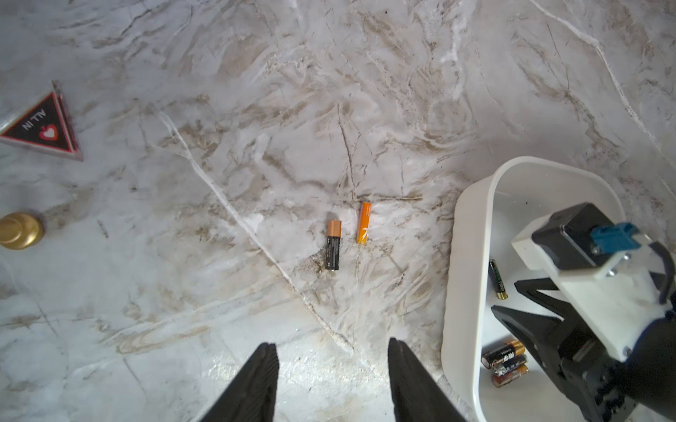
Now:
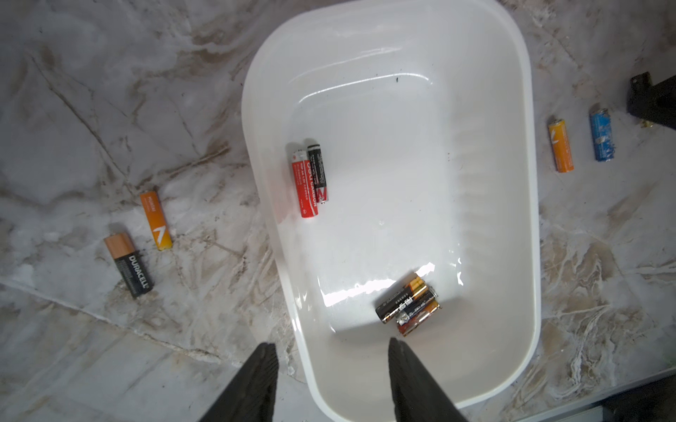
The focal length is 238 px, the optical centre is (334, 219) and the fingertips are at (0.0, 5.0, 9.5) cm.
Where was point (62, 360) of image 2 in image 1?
[237, 299]
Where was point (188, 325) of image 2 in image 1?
[344, 310]
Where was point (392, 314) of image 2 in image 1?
[496, 363]
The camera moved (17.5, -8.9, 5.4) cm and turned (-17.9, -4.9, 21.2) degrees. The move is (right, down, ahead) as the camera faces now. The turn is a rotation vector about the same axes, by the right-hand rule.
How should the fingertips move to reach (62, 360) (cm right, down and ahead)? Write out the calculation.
Match in image 1: (237, 299)
Lens distortion: small
Without the rotation = (237, 299) rotated by (17.9, 4.9, -21.2) degrees = (284, 245)
Shift in x = 284 - 62 = 222 px
Pixels from centre = 284 - 334 = -50 px
Depth = (focal length * move right - pixels from centre * move ahead) / shift = (238 * 17.5 - (-50) * 5.4) / 222 = (4165 - (-270)) / 222 = 4435 / 222 = 20.0 cm
Right of the camera: about -23.0 cm
Down from the camera: about 11.1 cm
Offset = (right, down, depth) - fingertips = (-23.0, 11.1, 20.0) - (0.0, 5.0, 9.5) = (-23.0, 6.1, 10.5) cm
Is that point where the fingertips would close? no
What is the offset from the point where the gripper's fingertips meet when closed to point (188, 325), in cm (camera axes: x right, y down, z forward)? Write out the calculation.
Match in image 1: (344, 310)
Lens distortion: small
Without the rotation = (344, 310) rotated by (17.9, 4.9, -21.2) degrees = (380, 221)
Shift in x = 380 - 188 = 192 px
Pixels from centre = 380 - 334 = 46 px
Depth = (focal length * move right - pixels from centre * move ahead) / shift = (238 * 17.5 - 46 * 5.4) / 192 = (4165 - 248.4) / 192 = 3916.6 / 192 = 20.4 cm
Right of the camera: about -12.5 cm
Down from the camera: about 8.4 cm
Offset = (right, down, depth) - fingertips = (-12.5, 8.4, 20.4) - (0.0, 5.0, 9.5) = (-12.5, 3.4, 10.9) cm
Is that point where the fingertips would close? no
